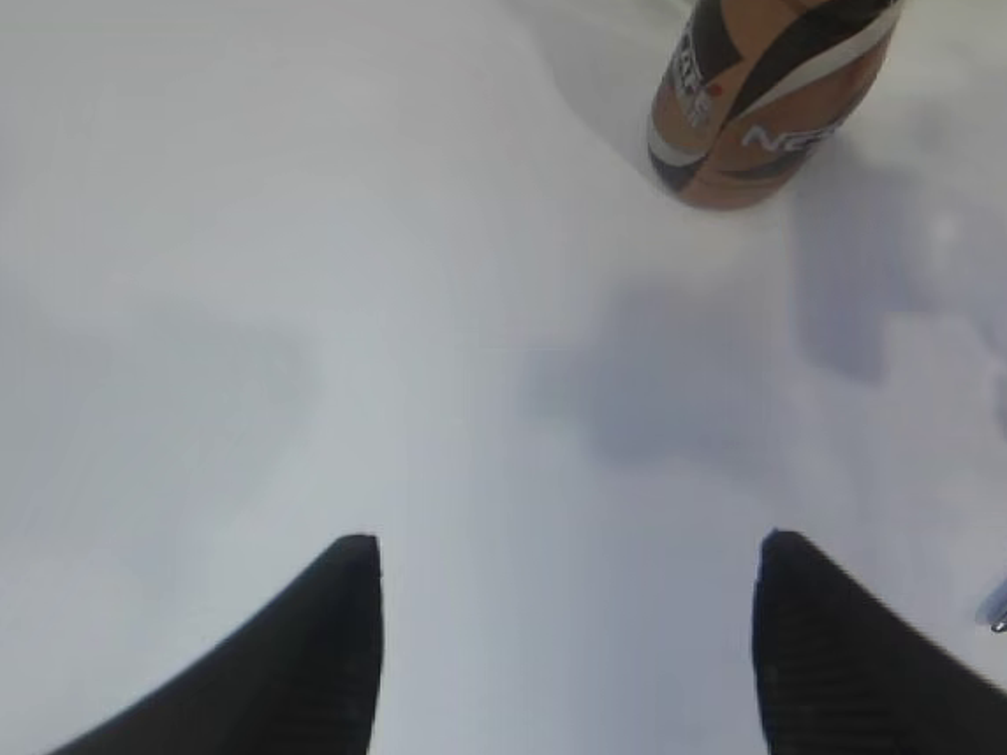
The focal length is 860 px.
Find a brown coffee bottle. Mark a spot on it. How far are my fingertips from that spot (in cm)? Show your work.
Where the fingertips would meet: at (570, 595), depth ≈ 12.0 cm
Brown coffee bottle: at (782, 51), depth ≈ 23.3 cm
Ahead = object depth − fingertip depth = 23.3 − 12.0 = 11.3 cm
Right of the fingertips ≈ 5.9 cm
Down from the fingertips ≈ -11.6 cm
Total distance = √(ahead² + right² + down²) = √(11.3² + 5.9² + (-11.6)²) = 17.2 cm
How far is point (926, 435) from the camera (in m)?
0.32
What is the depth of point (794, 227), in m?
0.33
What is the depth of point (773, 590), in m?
0.11
